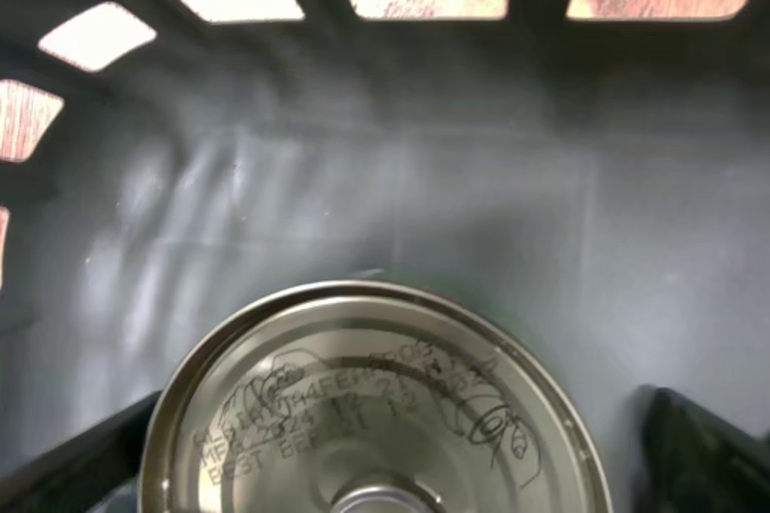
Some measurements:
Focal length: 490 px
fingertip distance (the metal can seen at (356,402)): 2.1 centimetres
